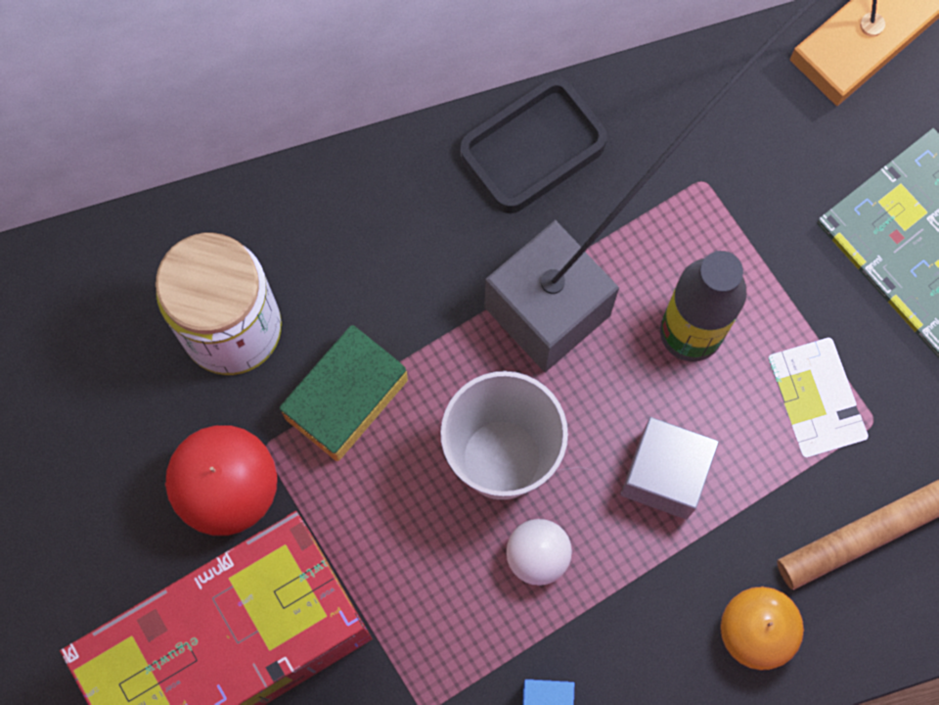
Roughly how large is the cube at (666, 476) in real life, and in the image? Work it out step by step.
True span ~ 6.5 cm
Edges: (656, 507), (684, 429)
Span in the image = sqrt((684 - 656)**2 + (507 - 429)**2) = 83 px
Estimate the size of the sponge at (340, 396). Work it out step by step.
True span ~ 8.9 cm
Edges: (307, 436), (382, 348)
Span in the image = sqrt((382 - 307)**2 + (436 - 348)**2) = 116 px
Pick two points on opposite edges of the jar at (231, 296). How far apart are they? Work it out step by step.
True span ~ 7.8 cm
Edges: (171, 327), (266, 280)
Span in the image = sqrt((266 - 171)**2 + (327 - 280)**2) = 106 px
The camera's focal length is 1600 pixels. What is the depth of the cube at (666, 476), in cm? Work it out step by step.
Distance = focal length * true span / span in the image = 1600 * 6.5 / 83 = 125.3 cm
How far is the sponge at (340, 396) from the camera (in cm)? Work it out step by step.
Distance = focal length * true span / span in the image = 1600 * 8.9 / 116 = 122.8 cm
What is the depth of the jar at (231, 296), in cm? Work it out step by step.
Distance = focal length * true span / span in the image = 1600 * 7.8 / 106 = 117.7 cm
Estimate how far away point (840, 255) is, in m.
1.300
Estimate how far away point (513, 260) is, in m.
1.213
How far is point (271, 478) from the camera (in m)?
1.202
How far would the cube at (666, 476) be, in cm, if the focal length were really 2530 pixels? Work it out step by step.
Distance = focal length * true span / span in the image = 2530 * 6.5 / 83 = 198.1 cm
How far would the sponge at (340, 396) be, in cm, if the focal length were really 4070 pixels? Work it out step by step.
Distance = focal length * true span / span in the image = 4070 * 8.9 / 116 = 312.3 cm
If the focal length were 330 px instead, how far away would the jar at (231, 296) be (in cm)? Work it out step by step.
Distance = focal length * true span / span in the image = 330 * 7.8 / 106 = 24.3 cm
